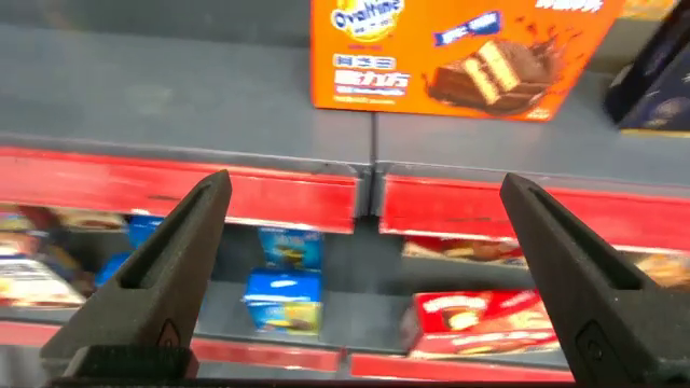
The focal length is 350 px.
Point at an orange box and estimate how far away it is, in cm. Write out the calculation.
Position in the image: (480, 58)
Endpoints: (312, 60), (587, 60)
Apparent size = 587 - 312 = 275 px
Physical size: about 17.9 cm
Depth = focal length * physical size / apparent size = 350 * 17.9 / 275 = 22.8 cm
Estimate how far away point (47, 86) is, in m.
0.270
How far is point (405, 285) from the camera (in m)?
0.620
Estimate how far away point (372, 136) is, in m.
0.253
